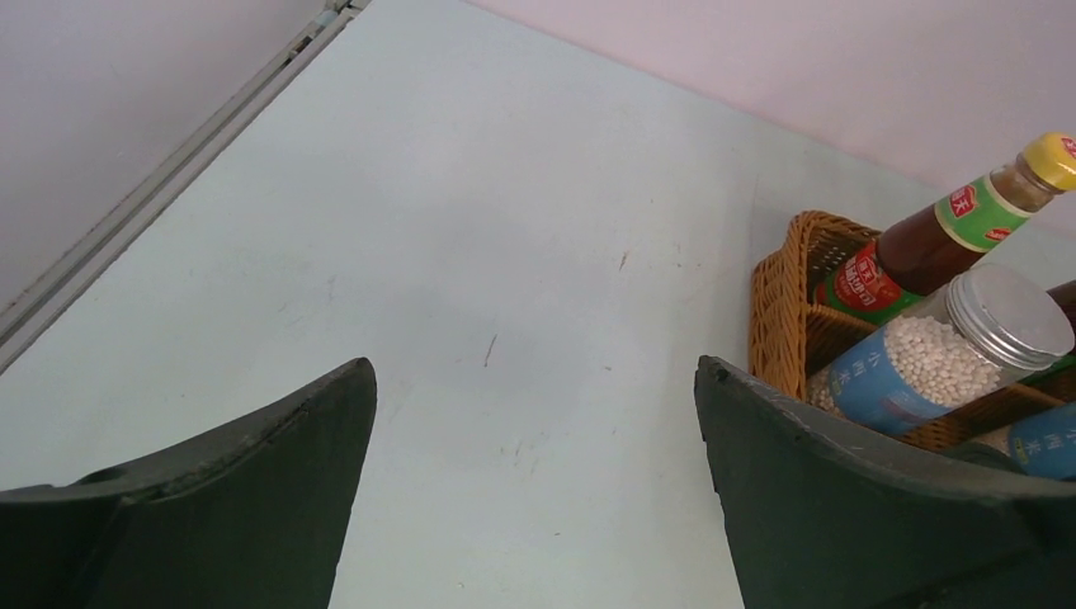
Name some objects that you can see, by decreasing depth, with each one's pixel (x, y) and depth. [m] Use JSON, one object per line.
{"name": "brown wicker basket", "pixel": [792, 339], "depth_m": 0.356}
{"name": "brown sauce bottle", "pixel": [918, 255], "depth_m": 0.350}
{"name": "clear plastic jar", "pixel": [991, 327], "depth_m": 0.265}

